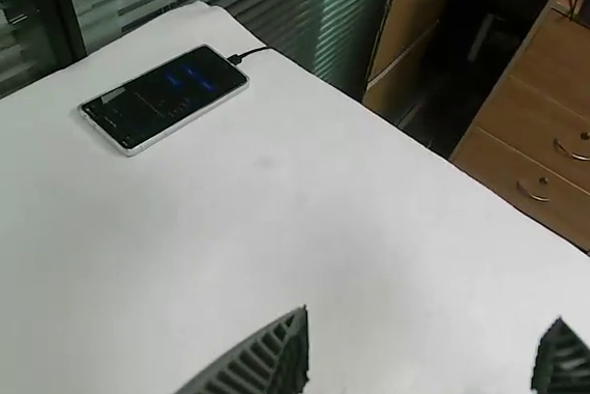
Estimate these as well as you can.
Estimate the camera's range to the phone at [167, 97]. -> 0.430 meters from the camera.
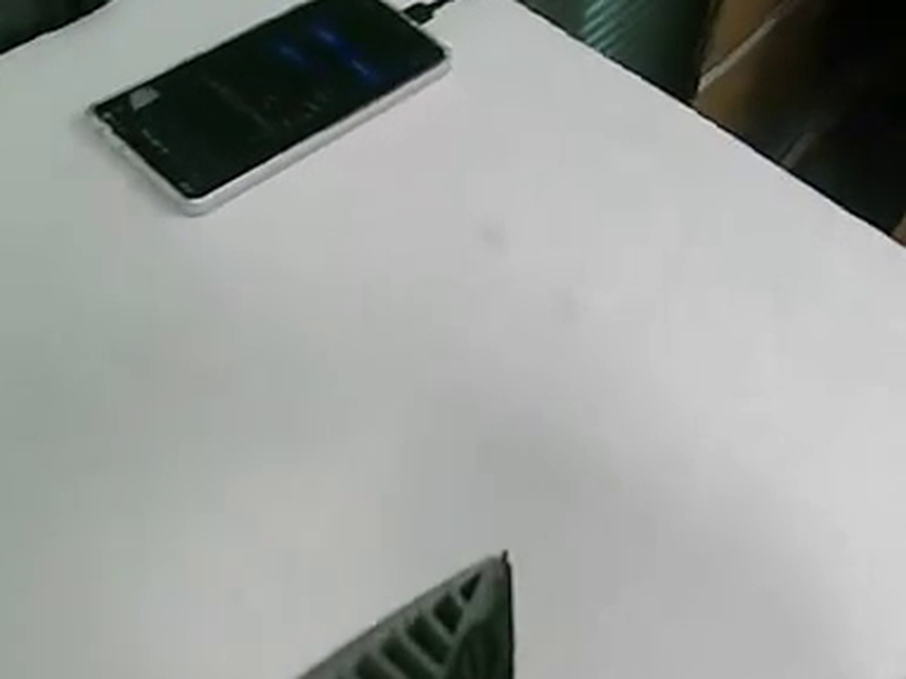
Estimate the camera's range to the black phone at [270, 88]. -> 0.451 meters from the camera.
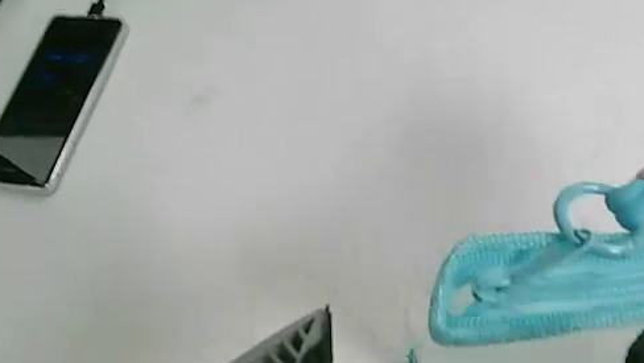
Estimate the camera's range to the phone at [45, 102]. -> 0.429 meters from the camera.
